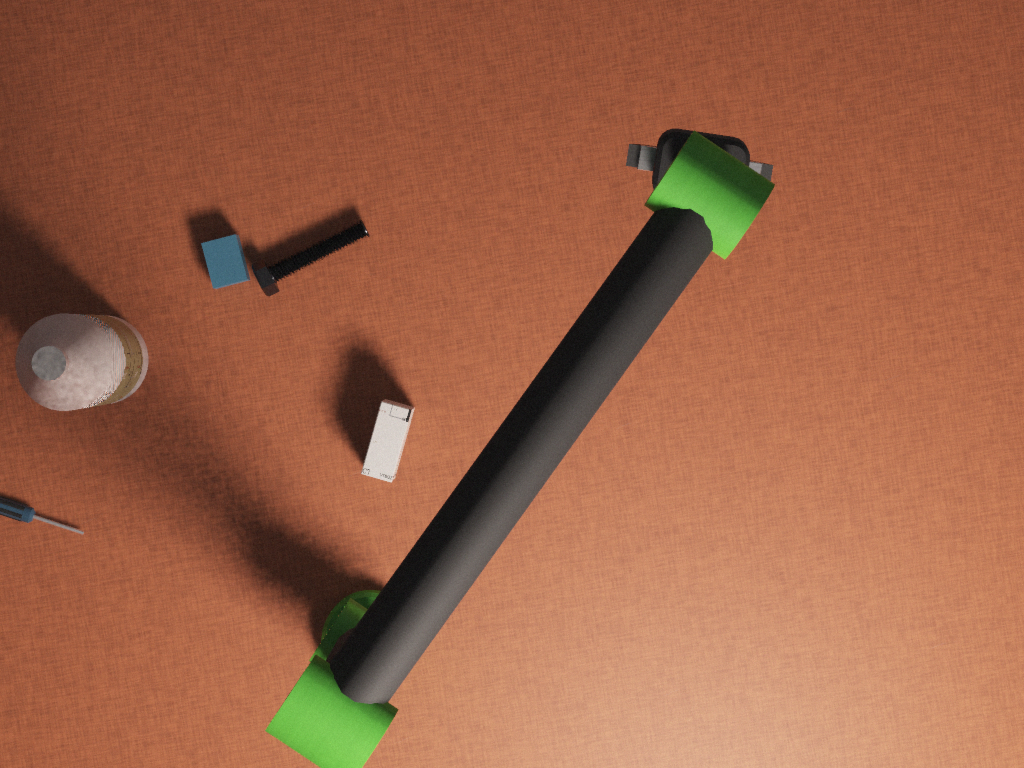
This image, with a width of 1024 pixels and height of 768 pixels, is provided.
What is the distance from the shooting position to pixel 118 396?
99.65 inches

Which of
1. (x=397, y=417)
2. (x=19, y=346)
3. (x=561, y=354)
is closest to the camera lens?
(x=561, y=354)

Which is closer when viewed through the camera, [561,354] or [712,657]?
[561,354]

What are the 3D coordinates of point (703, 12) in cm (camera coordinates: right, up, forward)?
(18.9, 36.7, 261.2)

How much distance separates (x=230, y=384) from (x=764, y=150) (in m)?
0.58

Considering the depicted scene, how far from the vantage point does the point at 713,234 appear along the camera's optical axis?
2.08 m

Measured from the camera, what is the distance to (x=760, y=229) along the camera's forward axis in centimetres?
261.6

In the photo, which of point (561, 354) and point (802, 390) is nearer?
point (561, 354)

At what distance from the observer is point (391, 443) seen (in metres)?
2.54

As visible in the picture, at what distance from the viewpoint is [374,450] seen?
2.54m

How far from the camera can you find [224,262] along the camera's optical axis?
258.7cm

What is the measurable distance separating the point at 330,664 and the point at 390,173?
2.324 feet

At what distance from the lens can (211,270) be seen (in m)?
2.59

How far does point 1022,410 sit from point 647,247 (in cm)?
68.9

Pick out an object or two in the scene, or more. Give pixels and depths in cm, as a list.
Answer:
- box (387, 440): 253.8 cm
- bottle (81, 361): 234.6 cm

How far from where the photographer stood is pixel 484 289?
8.588 feet

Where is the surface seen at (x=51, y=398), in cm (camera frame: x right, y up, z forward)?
(-41.2, -1.3, 236.7)

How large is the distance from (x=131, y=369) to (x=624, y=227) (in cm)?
50.4
